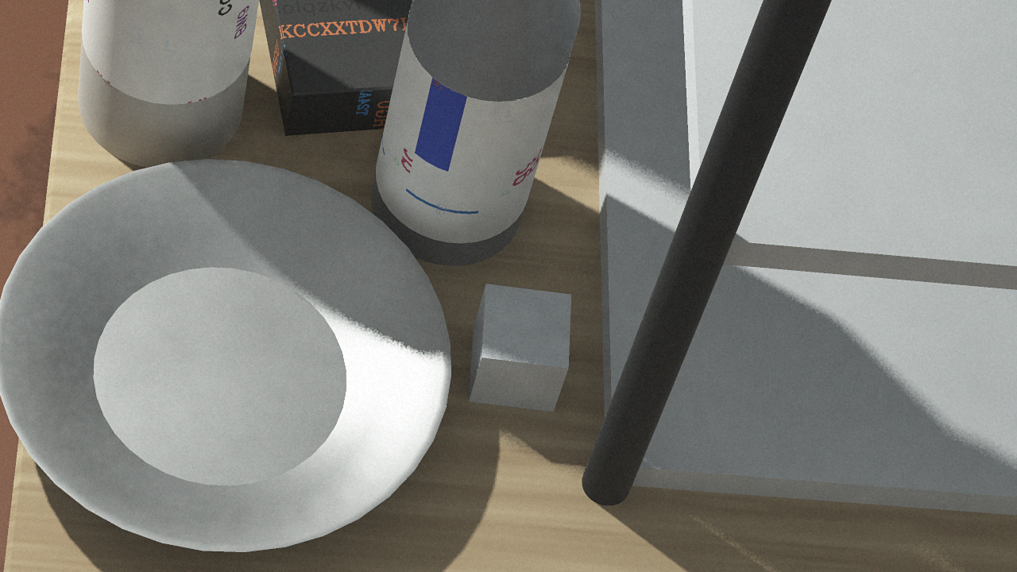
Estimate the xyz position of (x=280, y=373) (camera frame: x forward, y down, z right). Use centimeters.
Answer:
(101.4, 3.0, -7.9)

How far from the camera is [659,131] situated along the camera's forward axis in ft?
3.560

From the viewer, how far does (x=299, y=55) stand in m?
1.060

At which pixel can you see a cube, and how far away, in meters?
(520,347), 1.004 meters

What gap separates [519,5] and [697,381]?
16.3 centimetres

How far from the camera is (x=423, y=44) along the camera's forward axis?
3.166ft

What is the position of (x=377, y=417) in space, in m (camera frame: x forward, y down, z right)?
(1.003, 0.045, -0.045)

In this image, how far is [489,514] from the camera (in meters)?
1.002

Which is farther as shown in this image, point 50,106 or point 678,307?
point 50,106

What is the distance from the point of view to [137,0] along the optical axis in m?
0.977

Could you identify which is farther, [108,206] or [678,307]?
[108,206]

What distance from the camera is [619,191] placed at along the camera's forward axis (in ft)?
3.502

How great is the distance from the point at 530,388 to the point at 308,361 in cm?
7.7

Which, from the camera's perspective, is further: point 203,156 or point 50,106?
point 50,106

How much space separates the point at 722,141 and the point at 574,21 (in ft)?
0.473

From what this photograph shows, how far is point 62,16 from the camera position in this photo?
185.7cm

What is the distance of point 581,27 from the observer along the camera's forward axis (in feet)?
3.681

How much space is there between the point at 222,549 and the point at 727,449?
0.182 m
